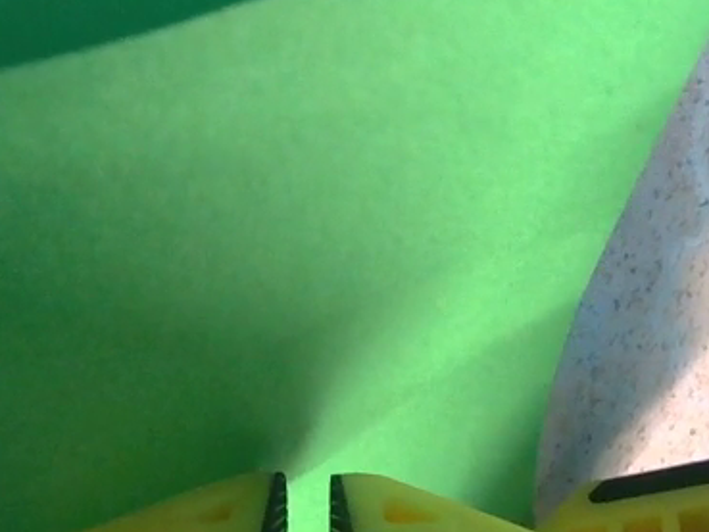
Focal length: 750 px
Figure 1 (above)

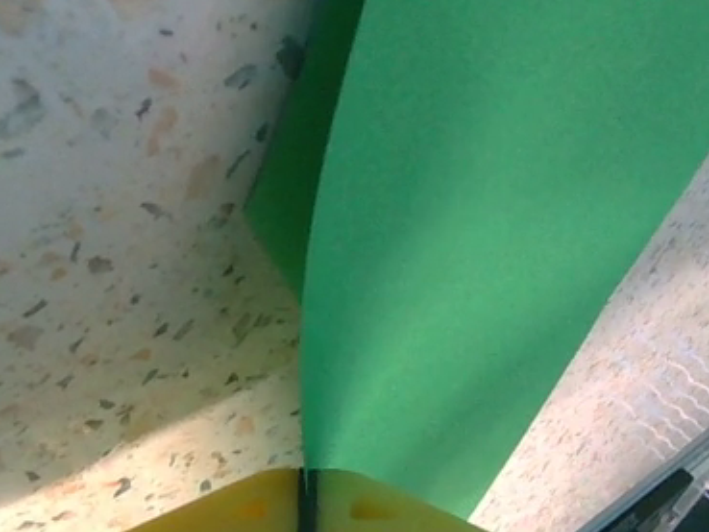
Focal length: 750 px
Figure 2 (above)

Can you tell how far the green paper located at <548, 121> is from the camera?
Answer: 10.8 cm
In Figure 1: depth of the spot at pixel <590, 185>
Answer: 14.4 cm
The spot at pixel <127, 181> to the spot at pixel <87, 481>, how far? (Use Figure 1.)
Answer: 3.7 cm
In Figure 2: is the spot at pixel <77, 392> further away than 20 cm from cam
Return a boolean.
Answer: false
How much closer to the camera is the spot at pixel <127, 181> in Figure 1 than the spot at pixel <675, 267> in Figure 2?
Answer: 13.5 cm
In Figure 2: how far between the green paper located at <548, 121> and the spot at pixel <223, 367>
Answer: 5.7 cm
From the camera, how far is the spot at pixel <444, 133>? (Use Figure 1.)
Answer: 10.8 cm
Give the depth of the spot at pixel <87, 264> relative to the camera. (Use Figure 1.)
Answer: 7.8 cm
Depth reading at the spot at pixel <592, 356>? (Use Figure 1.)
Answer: 17.4 cm
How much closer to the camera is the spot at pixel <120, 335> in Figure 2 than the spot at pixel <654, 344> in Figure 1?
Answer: 11.5 cm
